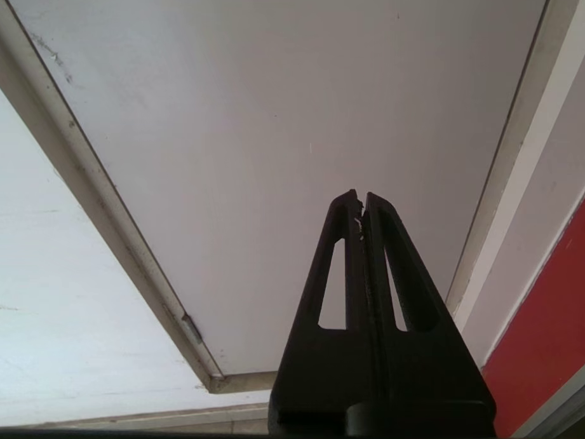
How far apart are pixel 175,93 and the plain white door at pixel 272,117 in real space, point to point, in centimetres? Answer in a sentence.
They're about 10.7 cm apart.
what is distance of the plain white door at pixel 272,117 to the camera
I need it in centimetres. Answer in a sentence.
That's 48.0 cm.
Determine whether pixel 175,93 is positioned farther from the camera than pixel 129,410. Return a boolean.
False
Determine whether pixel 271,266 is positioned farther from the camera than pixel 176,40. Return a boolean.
True
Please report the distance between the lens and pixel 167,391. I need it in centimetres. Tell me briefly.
100.3 cm.
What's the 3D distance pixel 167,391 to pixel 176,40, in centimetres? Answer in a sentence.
My estimate is 84.9 cm.
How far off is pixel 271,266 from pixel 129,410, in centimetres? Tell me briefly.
approx 68.1 cm
